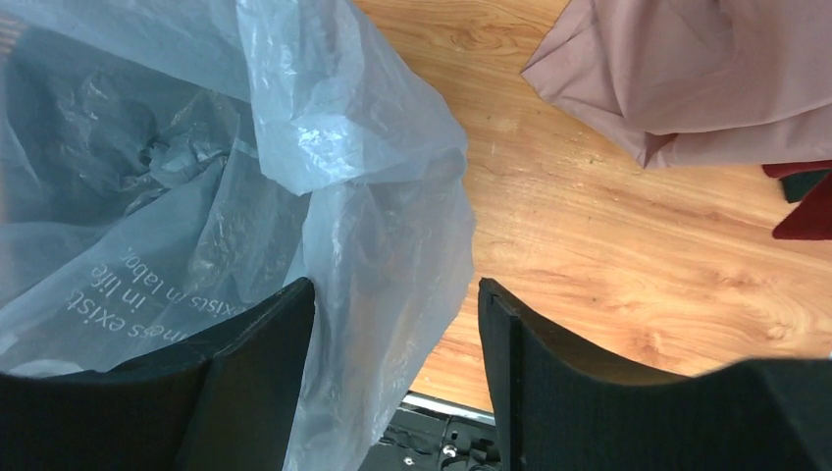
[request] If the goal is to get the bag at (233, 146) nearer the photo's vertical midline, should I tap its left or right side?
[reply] left
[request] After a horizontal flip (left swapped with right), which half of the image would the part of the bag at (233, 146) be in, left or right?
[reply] right
